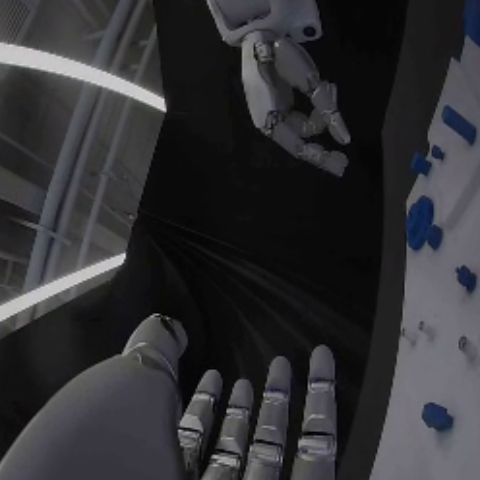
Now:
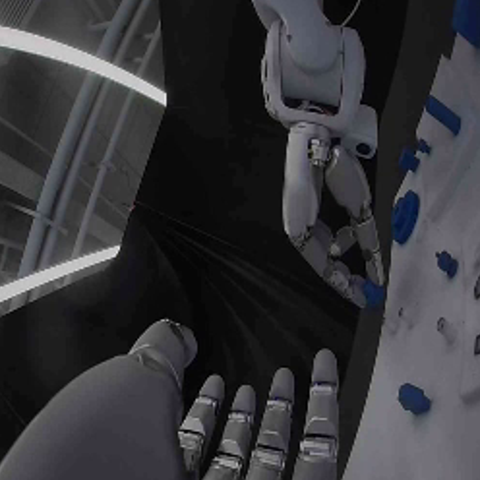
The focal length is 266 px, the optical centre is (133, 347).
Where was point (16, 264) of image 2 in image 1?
[21, 278]
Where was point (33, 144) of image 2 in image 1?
[34, 158]
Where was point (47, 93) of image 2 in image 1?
[45, 107]
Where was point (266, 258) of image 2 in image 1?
[272, 259]
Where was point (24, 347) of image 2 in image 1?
[33, 364]
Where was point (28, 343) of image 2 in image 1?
[37, 360]
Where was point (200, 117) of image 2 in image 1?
[200, 121]
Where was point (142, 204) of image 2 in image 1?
[145, 212]
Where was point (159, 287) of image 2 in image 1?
[167, 295]
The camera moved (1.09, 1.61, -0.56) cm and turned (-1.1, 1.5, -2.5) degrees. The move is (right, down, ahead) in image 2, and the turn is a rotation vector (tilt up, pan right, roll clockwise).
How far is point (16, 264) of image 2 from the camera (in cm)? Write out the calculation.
Same point in image 1: (21, 278)
Lens distortion: too large to triangulate
Estimated depth ≈ 245.2 cm
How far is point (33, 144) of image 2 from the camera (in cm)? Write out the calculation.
Same point in image 1: (34, 158)
Lens distortion: too large to triangulate
Estimated depth ≈ 213.3 cm
